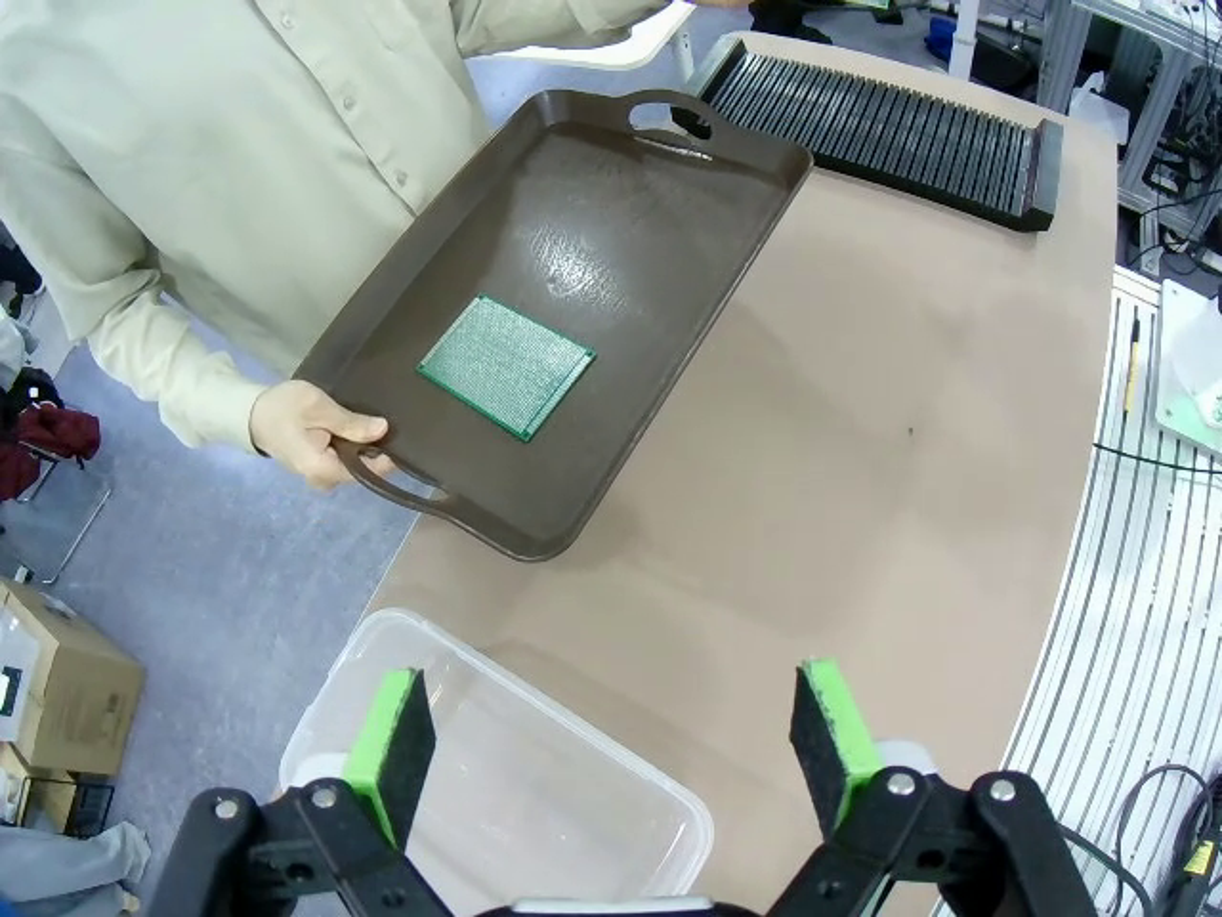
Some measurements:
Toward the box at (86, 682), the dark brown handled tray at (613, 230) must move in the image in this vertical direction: down.
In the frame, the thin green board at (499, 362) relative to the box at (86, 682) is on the right.
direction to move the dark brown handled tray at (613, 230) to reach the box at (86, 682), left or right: left
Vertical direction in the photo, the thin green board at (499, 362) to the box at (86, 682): down.
